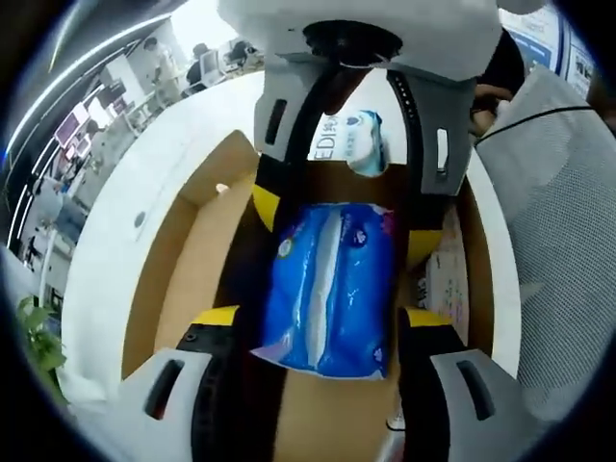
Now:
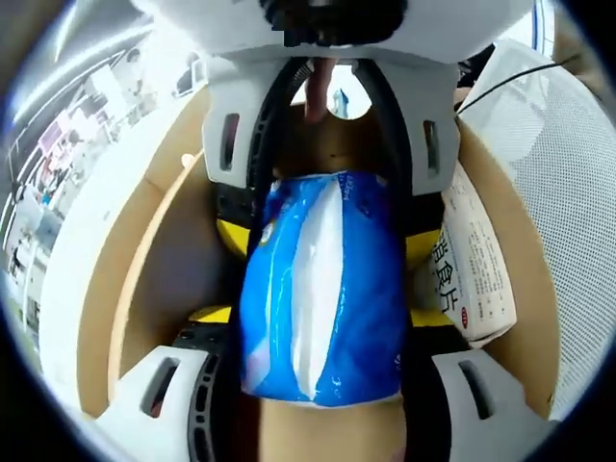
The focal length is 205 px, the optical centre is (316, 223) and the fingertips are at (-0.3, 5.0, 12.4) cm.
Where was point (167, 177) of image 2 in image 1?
[202, 197]
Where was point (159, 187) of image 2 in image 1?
[194, 203]
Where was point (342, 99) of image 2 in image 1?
[375, 119]
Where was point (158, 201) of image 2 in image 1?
[193, 218]
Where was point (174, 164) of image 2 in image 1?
[209, 189]
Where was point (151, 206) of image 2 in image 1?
[187, 223]
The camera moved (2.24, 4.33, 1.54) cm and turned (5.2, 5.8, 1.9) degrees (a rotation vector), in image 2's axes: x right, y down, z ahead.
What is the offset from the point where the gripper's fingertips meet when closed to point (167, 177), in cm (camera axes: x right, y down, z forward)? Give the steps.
Match in image 1: (202, 197)
Lens distortion: too large to triangulate
Estimated depth ≈ 17.8 cm
Right of the camera ≈ -16.5 cm
Down from the camera ≈ -5.1 cm
From the fingertips = (right, down, depth) - fingertips = (-16.5, -5.1, 17.8) - (-0.3, 5.0, 12.4) = (-16.2, -10.1, 5.4) cm
Is that point where the fingertips would close? no
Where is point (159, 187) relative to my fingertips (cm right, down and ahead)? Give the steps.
Match in image 1: (194, 203)
Lens distortion: too large to triangulate
Estimated depth ≈ 18.4 cm
Right of the camera ≈ -18.4 cm
Down from the camera ≈ -4.2 cm
From the fingertips = (right, down, depth) - fingertips = (-18.4, -4.2, 18.4) - (-0.3, 5.0, 12.4) = (-18.1, -9.2, 6.0) cm
Is that point where the fingertips would close? no
